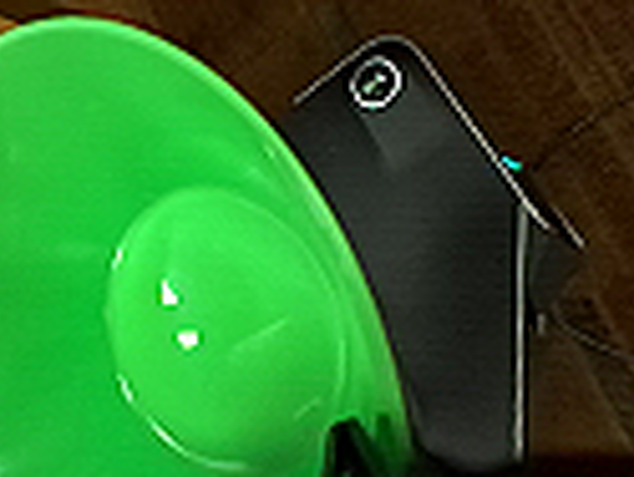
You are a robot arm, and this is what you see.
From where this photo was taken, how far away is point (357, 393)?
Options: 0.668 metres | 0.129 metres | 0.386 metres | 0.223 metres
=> 0.129 metres
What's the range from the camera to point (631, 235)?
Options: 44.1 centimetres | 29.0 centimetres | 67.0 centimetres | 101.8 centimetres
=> 67.0 centimetres
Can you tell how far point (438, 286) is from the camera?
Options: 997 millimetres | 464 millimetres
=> 464 millimetres
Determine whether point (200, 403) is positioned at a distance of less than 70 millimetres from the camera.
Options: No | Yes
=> No
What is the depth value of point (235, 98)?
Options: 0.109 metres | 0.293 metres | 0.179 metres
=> 0.109 metres
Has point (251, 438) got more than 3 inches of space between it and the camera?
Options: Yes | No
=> Yes
